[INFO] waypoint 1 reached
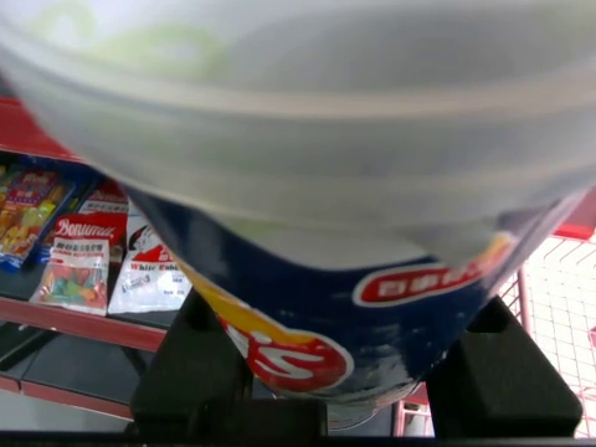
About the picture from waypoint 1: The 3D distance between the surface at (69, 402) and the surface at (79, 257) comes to 54.4 centimeters.
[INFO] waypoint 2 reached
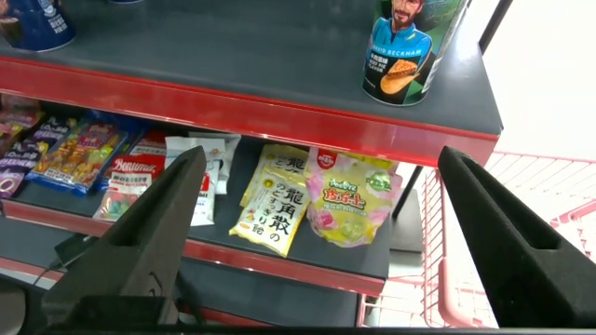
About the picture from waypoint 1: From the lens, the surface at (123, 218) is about 71.1 centimeters away.
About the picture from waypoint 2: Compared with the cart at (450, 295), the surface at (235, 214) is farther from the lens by 30.9 centimeters.
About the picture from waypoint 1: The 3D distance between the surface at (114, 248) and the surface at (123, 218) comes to 5.6 centimeters.
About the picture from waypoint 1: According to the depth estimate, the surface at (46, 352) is 104.9 centimeters from the camera.
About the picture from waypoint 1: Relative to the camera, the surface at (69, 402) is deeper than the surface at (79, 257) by 32.9 centimeters.
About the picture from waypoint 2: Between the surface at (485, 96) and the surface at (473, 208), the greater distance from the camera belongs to the surface at (485, 96).
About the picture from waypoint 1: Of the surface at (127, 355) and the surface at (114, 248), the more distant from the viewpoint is the surface at (127, 355).
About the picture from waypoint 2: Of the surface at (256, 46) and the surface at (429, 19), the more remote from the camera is the surface at (256, 46).
